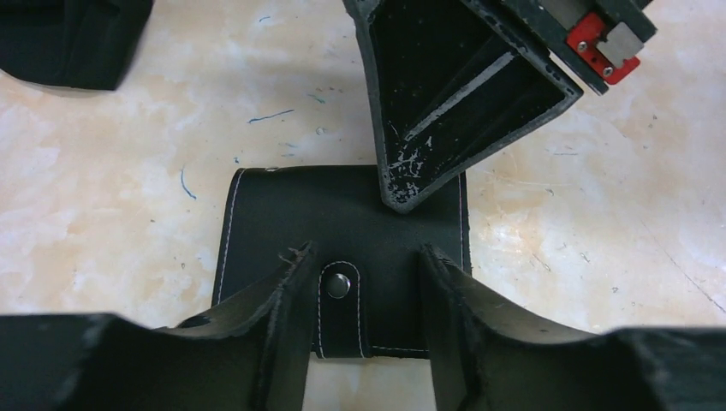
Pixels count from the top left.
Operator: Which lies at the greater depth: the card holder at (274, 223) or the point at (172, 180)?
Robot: the point at (172, 180)
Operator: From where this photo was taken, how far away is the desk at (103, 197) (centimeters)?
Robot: 18 centimeters
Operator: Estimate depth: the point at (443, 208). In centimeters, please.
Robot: 15 centimeters
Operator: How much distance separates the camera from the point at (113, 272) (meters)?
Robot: 0.17 meters
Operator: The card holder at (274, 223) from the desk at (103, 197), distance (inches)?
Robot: 4 inches
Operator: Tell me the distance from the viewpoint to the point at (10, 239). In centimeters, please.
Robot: 18 centimeters
